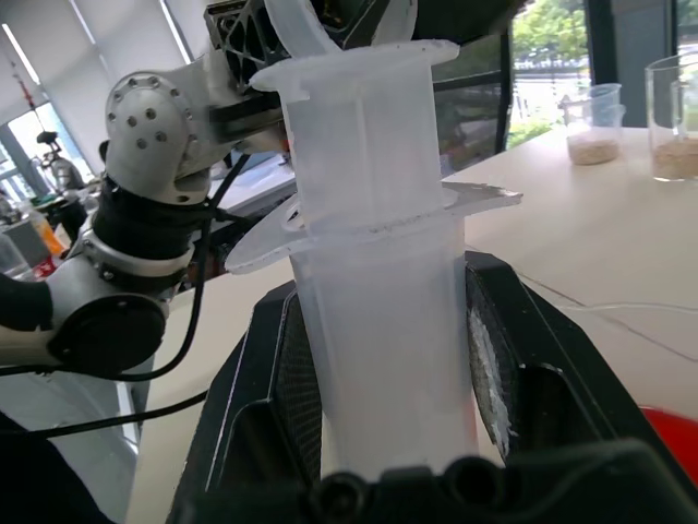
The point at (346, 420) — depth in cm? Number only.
8.5
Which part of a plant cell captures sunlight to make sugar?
The chloroplast
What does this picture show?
A black gripper holds a translucent plastic syringe-like tube above a pale table, with a robot arm in the background.
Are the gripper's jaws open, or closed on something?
Closed on something
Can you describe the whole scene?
In the foreground, black gripper jaws hold a large, translucent plastic tube with wide flanges, resembling a syringe. A silver and black robot arm with dark cables is on the left, and clear containers with beige contents stand on a pale tabletop at the upper right. Windows behind them let in daylight and show greenery outside.
